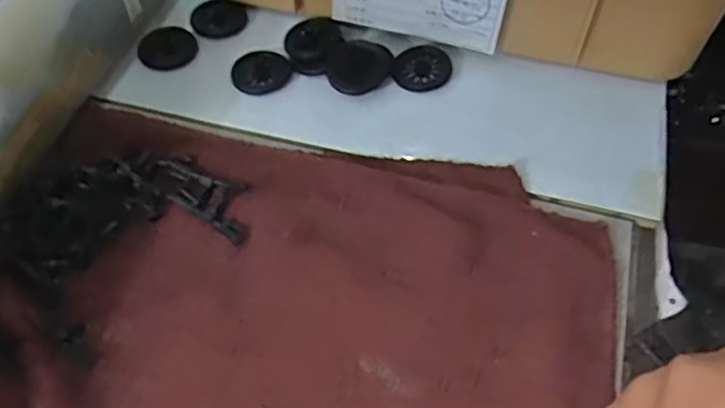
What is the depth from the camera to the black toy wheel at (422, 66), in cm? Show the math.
Edge pixels: (392, 70), (452, 70)
True span parallel to the image plane ≈ 4.0 cm
Span in the image = 452 − 392 = 60 px
Focal length ≈ 670 px
Distance from the camera = focal length × true span ÷ span in the image = 670 × 4.0 ÷ 60 = 44.7 cm
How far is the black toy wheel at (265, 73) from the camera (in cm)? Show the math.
Edge pixels: (230, 73), (292, 73)
True span parallel to the image plane ≈ 4.0 cm
Span in the image = 292 − 230 = 62 px
Distance from the camera = focal length × true span ÷ span in the image = 670 × 4.0 ÷ 62 = 43.2 cm
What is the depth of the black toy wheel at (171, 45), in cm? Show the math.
Edge pixels: (137, 49), (198, 49)
True span parallel to the image plane ≈ 4.1 cm
Span in the image = 198 − 137 = 61 px
Distance from the camera = focal length × true span ÷ span in the image = 670 × 4.1 ÷ 61 = 45.0 cm
